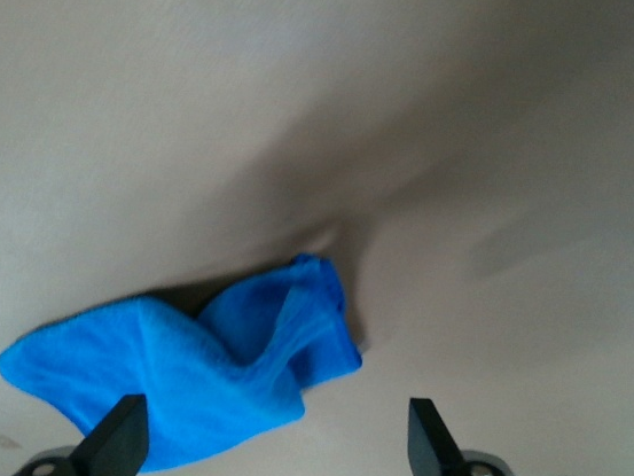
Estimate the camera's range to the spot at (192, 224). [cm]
Somewhere near 21.5 centimetres.
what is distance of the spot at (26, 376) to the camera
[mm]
Looks like 299 millimetres.
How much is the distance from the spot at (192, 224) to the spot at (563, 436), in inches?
Estimated: 10.2 inches.
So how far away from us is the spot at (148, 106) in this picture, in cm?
Looks like 18.0 centimetres.
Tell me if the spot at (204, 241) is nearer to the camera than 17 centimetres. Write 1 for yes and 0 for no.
0
